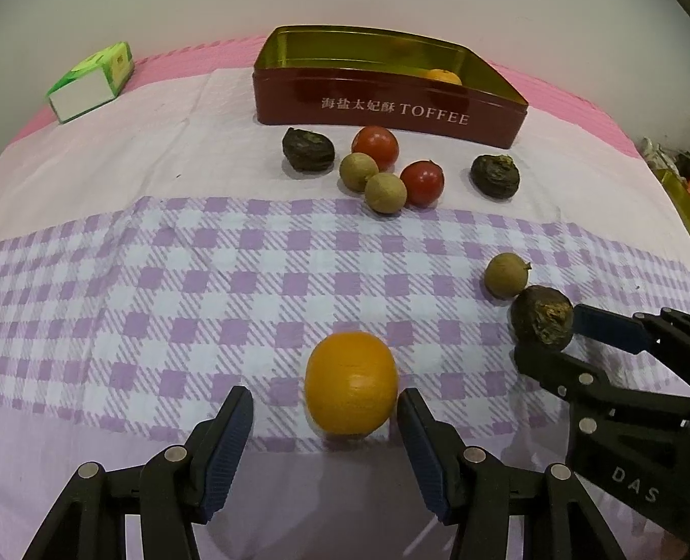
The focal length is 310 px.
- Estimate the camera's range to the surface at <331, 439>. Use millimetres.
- around 113 millimetres
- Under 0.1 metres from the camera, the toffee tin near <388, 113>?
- no
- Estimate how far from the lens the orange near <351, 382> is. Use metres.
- around 0.100 metres
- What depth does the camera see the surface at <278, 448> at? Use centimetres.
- around 10.9 centimetres
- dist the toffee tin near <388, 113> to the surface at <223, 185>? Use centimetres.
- around 13.8 centimetres
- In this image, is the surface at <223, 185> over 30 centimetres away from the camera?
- no
